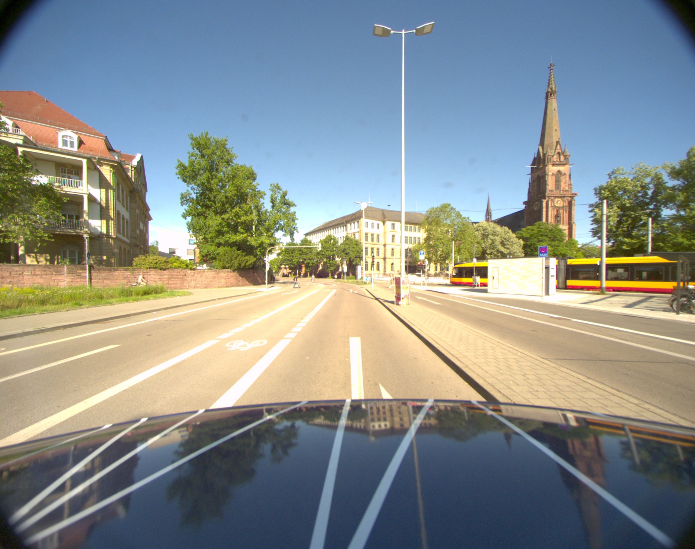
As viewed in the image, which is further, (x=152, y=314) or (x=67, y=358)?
(x=152, y=314)

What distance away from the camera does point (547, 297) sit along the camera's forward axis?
56.2ft

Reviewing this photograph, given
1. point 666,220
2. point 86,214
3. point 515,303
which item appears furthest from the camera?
point 666,220

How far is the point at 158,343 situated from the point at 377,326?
6143 millimetres

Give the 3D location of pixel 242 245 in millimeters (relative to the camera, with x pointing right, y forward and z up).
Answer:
(-13819, 31700, 4128)

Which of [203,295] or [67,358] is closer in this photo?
[67,358]

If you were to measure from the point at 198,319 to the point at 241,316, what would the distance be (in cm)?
161

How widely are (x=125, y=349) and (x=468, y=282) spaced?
3500 centimetres

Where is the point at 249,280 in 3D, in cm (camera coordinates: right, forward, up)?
(-1404, 3444, -43)

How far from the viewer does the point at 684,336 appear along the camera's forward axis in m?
6.84

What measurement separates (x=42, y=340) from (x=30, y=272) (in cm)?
1878

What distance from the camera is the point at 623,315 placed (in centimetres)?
1001

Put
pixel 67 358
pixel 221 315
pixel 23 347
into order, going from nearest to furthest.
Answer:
pixel 67 358, pixel 23 347, pixel 221 315

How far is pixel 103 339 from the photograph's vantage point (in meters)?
6.99

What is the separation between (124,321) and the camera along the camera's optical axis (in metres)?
10.1

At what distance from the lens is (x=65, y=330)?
8.03 meters

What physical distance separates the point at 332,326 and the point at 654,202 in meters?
62.2

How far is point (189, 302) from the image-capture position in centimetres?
1531

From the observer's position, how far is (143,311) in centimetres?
1158

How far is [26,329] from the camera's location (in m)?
7.91

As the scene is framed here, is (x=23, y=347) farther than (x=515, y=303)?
No

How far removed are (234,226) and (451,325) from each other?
31.8 metres

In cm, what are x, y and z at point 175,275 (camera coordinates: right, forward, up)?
(-1768, 2487, 20)
